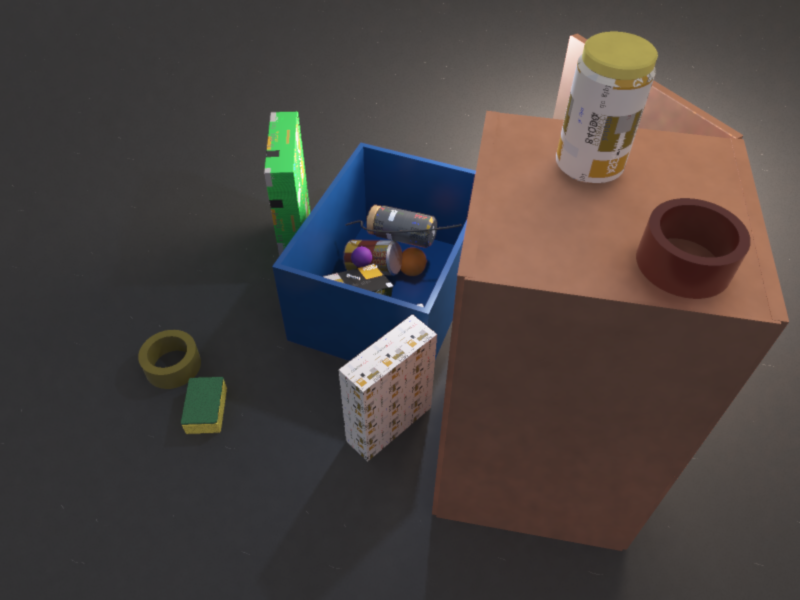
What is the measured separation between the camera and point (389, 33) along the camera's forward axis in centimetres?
220.8

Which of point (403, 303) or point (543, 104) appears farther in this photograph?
point (543, 104)

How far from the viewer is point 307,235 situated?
1.295 m

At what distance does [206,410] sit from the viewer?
122.2 cm

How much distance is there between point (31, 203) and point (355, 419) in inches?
42.35

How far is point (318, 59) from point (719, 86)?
48.23 inches

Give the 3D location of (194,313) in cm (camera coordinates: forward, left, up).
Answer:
(142.2, 43.7, -2.9)

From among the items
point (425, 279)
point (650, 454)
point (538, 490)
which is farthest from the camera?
point (425, 279)

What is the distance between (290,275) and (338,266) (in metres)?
0.309

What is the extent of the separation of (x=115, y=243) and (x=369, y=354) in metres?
0.811

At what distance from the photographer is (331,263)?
1.466m

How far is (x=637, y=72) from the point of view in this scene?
26.52 inches

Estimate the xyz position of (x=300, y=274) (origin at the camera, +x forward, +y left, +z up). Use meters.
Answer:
(1.198, 0.178, 0.046)

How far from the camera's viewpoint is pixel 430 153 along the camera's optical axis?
70.44 inches

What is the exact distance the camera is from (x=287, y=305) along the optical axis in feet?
4.210

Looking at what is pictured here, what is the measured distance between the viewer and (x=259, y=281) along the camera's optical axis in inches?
58.39

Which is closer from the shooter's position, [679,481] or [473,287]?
[473,287]
